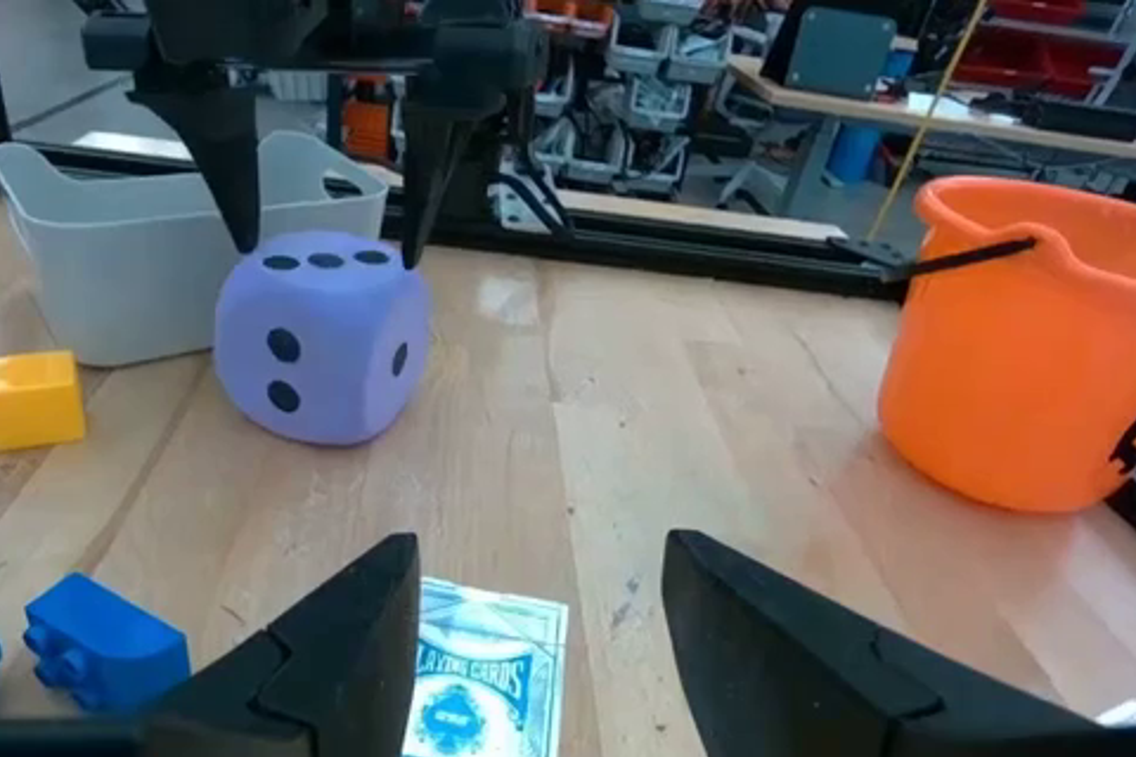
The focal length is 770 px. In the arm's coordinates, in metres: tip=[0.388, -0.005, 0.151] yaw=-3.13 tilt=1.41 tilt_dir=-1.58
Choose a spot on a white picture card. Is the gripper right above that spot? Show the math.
White picture card: pixel (479, 713)
Spot straight below the gripper: below the picture
Offset right in the picture ≈ 0.008 m
Offset up in the picture ≈ 0.076 m
Picture right, in the arm's axes = (cos(yaw), sin(yaw)) = (cos(-3.13), sin(-3.13)) = (-1.000, -0.012)
Picture up, in the arm's axes = (-sin(yaw), cos(yaw)) = (0.012, -1.000)
Move = offset right * picture right + offset up * picture up = 0.008 * (-1.000, -0.012) + 0.076 * (0.012, -1.000) = (-0.007, -0.076) m
Goal = tip + move = (0.388, -0.005) + (-0.007, -0.076) = (0.381, -0.081) m
Distance to move = sqrt((-0.007)^2 + (-0.076)^2) = 0.076 m
Lined up (within 0.02 m)? 0.076 >= 0.02, so no
